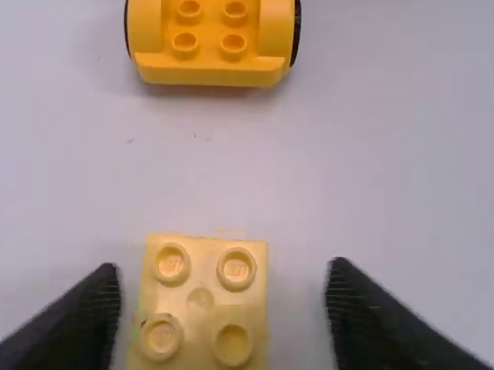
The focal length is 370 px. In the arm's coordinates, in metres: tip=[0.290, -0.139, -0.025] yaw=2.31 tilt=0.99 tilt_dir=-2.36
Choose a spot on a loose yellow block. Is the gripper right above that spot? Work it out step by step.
Loose yellow block: pixel (201, 300)
Spot straight below the gripper: (225, 281)
Gap right in the image ≈ -0.005 m
Gap up in the image ≈ -0.004 m
Image right, in the arm's axes = (cos(yaw), sin(yaw)) = (cos(2.31), sin(2.31)) = (-0.674, 0.739)
Image up, in the arm's axes = (-sin(yaw), cos(yaw)) = (-0.739, -0.674)
Move = gap right * image right + gap up * image up = -0.005 * (-0.674, 0.739) + (-0.004) * (-0.739, -0.674) = (0.006, -0.001) m
New position = tip + move = (0.290, -0.139) + (0.006, -0.001) = (0.296, -0.140) m
Length of the move = sqrt(0.006^2 + (-0.001)^2) = 0.006 m
Lined up (within 0.02 m)? 0.006 < 0.02, so yes
